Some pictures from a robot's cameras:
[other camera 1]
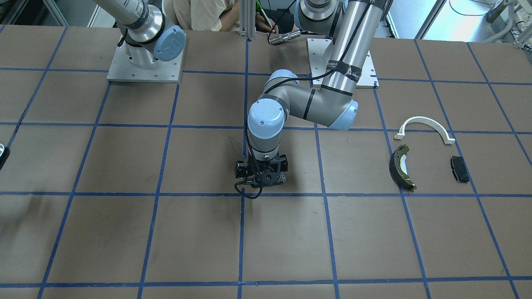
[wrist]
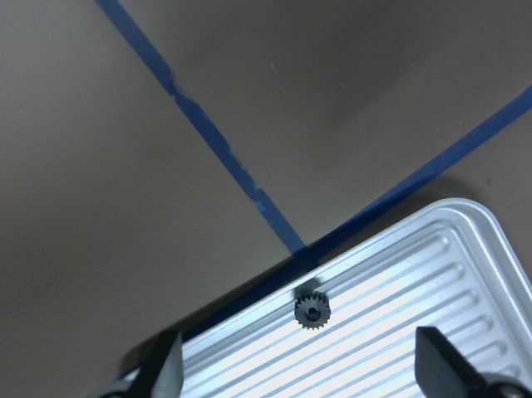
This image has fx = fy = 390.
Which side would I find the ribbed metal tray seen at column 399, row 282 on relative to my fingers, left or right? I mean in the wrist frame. Looks like right.
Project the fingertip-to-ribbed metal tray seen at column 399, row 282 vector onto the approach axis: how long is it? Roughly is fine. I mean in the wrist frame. 0.08 meters more.
